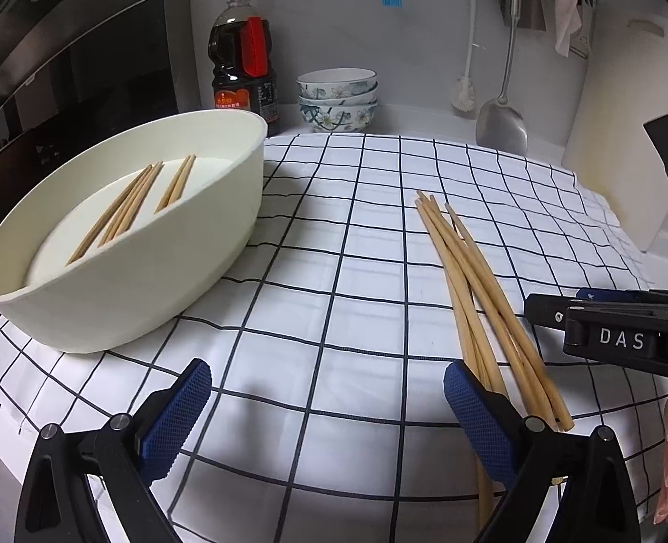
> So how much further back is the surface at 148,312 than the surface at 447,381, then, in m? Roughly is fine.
0.03 metres.
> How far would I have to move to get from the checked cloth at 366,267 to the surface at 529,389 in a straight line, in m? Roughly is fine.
0.13 metres.
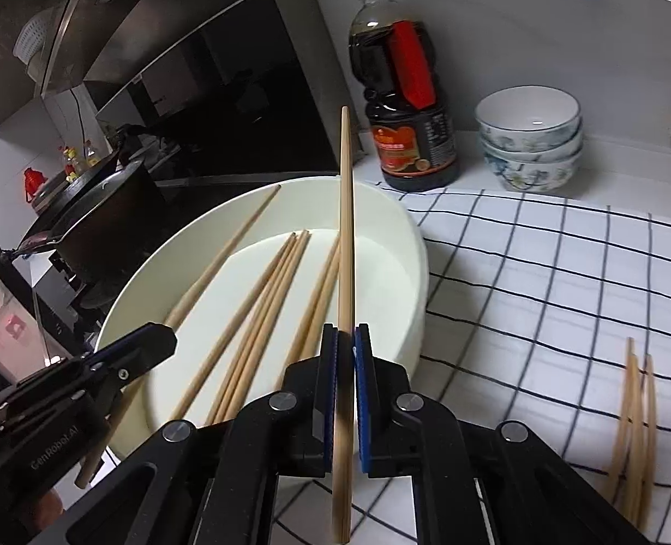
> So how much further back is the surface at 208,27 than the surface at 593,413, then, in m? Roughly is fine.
0.22 metres.
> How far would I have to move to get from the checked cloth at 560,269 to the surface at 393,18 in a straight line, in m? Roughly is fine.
0.29 metres.
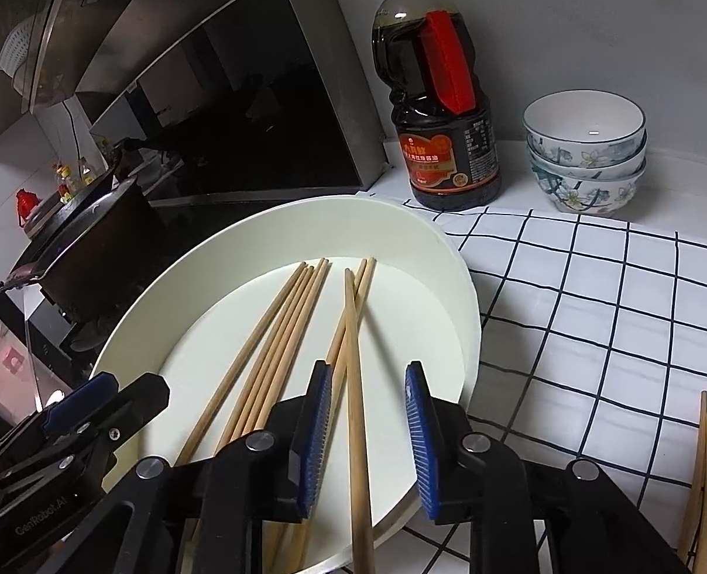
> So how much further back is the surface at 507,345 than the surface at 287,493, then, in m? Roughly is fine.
0.16 metres.
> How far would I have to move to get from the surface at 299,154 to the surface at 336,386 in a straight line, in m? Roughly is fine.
0.34 metres.
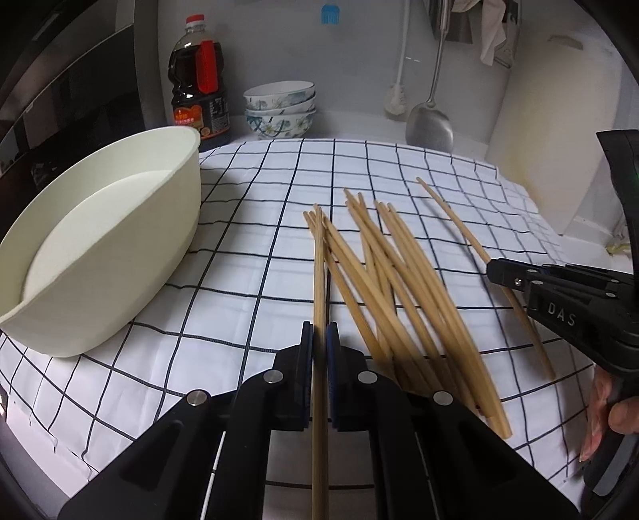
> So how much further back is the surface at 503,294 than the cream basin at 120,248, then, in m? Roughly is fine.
0.08 metres.
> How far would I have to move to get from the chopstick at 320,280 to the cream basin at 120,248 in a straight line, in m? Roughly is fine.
0.13 metres.
